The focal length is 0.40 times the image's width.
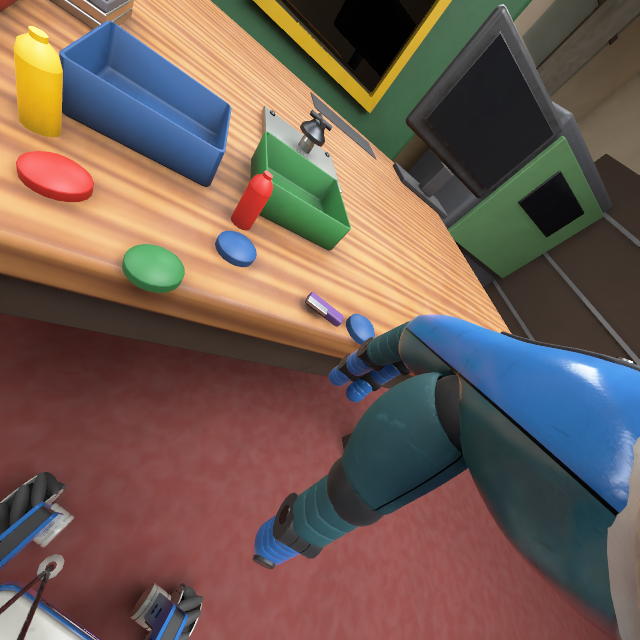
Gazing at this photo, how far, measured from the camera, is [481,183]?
123.0 cm

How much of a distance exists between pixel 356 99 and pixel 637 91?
358.5cm

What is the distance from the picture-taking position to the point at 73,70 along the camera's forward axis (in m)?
0.235

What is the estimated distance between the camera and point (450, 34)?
1502 mm

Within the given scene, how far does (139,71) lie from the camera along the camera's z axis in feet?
1.117

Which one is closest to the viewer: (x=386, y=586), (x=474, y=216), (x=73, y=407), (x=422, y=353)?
(x=422, y=353)

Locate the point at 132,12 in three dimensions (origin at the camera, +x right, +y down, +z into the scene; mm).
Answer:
(-312, -511, 462)

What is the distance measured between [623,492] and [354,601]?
4.165 feet

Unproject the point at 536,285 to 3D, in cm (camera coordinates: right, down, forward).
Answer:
(216.1, -34.4, 277.4)

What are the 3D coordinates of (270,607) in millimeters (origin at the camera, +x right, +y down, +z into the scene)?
(-139, 809, 782)

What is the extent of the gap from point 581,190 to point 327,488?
3114 mm

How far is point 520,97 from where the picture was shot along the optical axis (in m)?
0.962

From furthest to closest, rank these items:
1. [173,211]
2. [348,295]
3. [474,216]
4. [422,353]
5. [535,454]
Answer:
[474,216]
[348,295]
[173,211]
[422,353]
[535,454]

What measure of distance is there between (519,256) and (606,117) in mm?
2091

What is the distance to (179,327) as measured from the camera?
29.8 cm

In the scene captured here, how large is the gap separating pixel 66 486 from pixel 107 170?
737 millimetres

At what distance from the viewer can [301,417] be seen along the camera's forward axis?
3.864 feet

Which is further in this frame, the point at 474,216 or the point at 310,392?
the point at 474,216

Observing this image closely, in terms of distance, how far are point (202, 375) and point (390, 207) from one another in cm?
85.2

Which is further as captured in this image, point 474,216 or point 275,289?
point 474,216

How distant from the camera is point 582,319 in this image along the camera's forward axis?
242.4 cm

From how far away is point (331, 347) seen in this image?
0.355m

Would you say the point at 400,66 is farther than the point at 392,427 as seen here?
Yes
